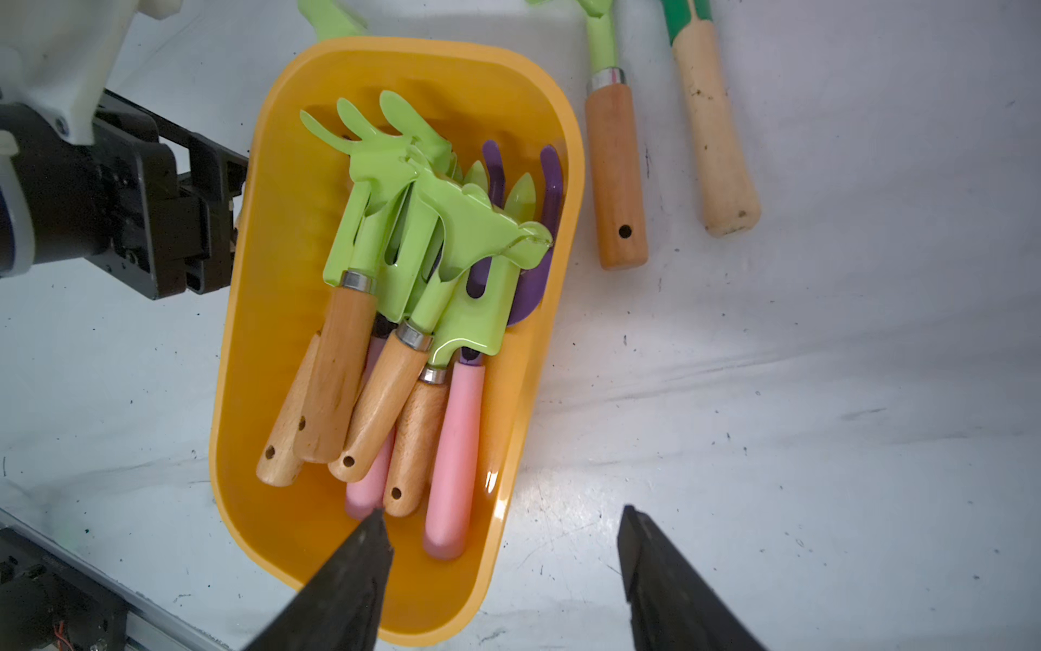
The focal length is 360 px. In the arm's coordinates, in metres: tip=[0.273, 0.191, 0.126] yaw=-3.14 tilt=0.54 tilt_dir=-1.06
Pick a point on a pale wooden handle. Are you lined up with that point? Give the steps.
Pale wooden handle: at (609, 104)
Spot straight below the gripper: (567, 423)
Error right in the picture ≈ 0.022 m
Error up in the picture ≈ 0.149 m
Picture right, in the arm's axes = (cos(yaw), sin(yaw)) = (cos(-3.14), sin(-3.14)) = (-1.000, -0.002)
Picture up, in the arm's axes = (-sin(yaw), cos(yaw)) = (0.002, -1.000)
Move = error right · picture right + error up · picture up = 0.022 · (-1.000, -0.002) + 0.149 · (0.002, -1.000) = (-0.022, -0.149) m
New position = tip + move = (0.273, 0.191) + (-0.022, -0.149) = (0.251, 0.042) m
Distance to move = √((-0.022)² + (-0.149)²) = 0.151 m
Lined up (within 0.02 m)? 0.151 ≥ 0.02, so no
